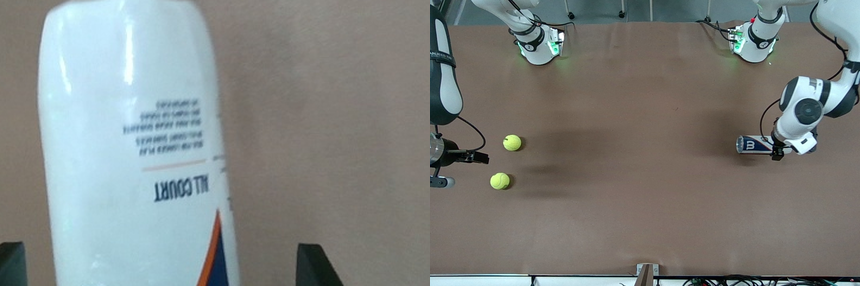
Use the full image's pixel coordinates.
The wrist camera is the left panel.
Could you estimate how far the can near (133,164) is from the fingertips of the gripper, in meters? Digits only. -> 0.041
